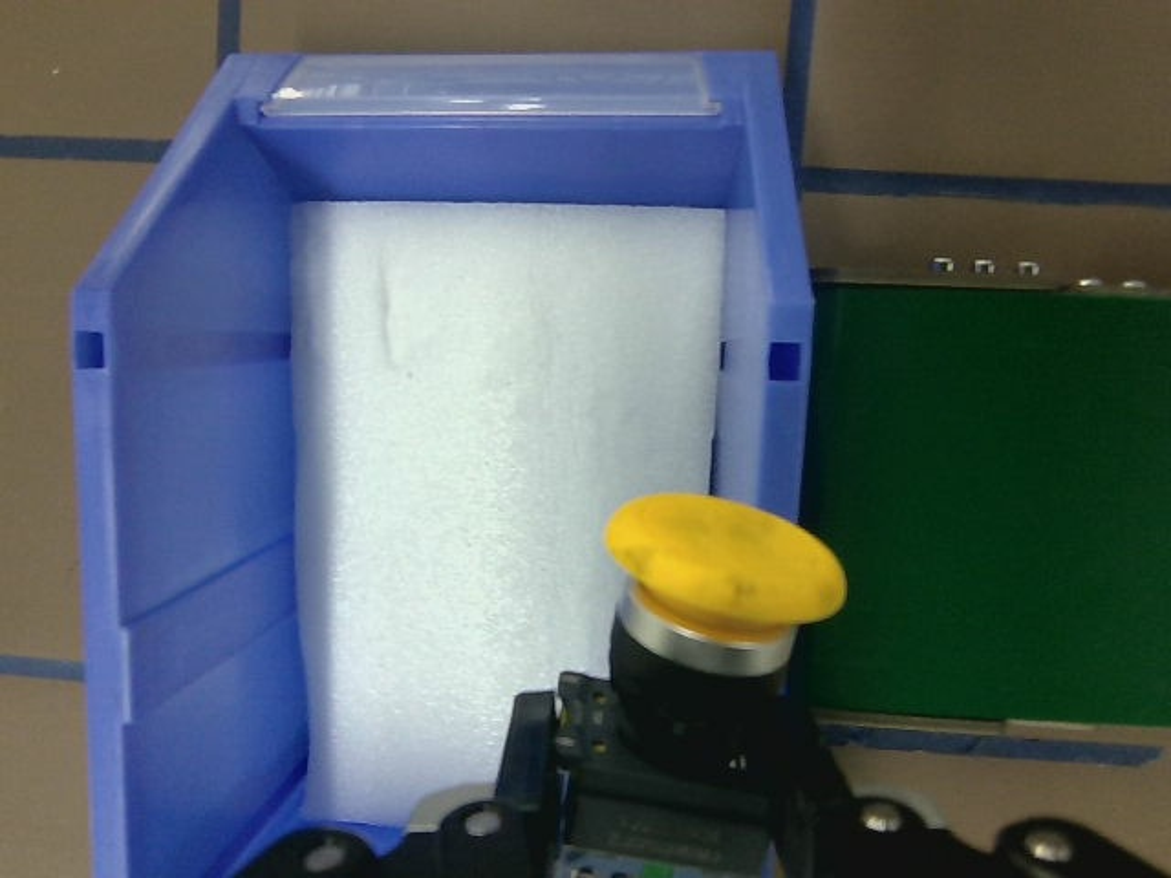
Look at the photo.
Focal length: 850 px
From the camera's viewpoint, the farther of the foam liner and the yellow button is the foam liner.
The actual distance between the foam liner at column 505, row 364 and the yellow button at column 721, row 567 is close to 216 millimeters.
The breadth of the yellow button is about 39 millimeters.
